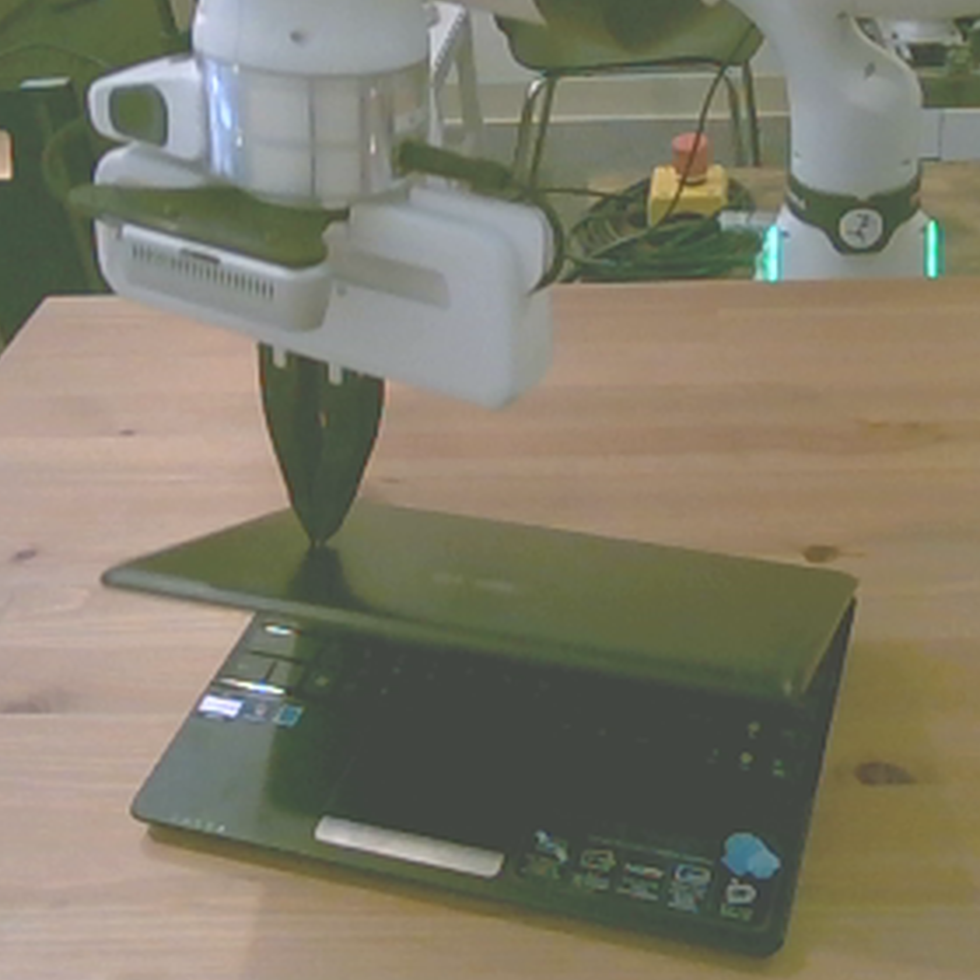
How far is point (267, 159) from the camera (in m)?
0.490
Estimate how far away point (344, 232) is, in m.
0.521
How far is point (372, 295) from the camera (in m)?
0.527
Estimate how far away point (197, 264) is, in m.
0.555
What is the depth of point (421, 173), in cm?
51.3
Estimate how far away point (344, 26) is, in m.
0.475
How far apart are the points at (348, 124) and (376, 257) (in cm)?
5.6
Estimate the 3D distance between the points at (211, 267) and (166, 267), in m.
0.024
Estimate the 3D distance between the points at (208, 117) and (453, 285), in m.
0.106
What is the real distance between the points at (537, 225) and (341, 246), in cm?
8.1
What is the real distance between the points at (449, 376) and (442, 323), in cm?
2.2
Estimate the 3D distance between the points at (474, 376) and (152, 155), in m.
0.152
